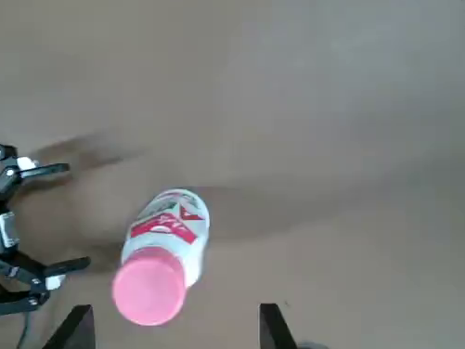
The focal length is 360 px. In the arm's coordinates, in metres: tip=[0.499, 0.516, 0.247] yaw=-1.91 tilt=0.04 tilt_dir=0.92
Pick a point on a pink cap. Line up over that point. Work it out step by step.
Pink cap: at (148, 283)
Where the gripper would land: (186, 279)
Offset right in the image ≈ -0.020 m
Offset up in the image ≈ -0.001 m
Image right, in the arm's axes = (cos(yaw), sin(yaw)) = (cos(-1.91), sin(-1.91)) = (-0.333, -0.943)
Image up, in the arm's axes = (-sin(yaw), cos(yaw)) = (0.943, -0.333)
Move = offset right × image right + offset up × image up = -0.020 × (-0.333, -0.943) + (-0.001) × (0.943, -0.333) = (0.006, 0.019) m
Goal = tip + move = (0.499, 0.516) + (0.006, 0.019) = (0.505, 0.535) m
Distance to move = √(0.006² + 0.019²) = 0.01992 m
Lined up before the move (within 0.02 m)? 0.01992 < 0.02, so yes
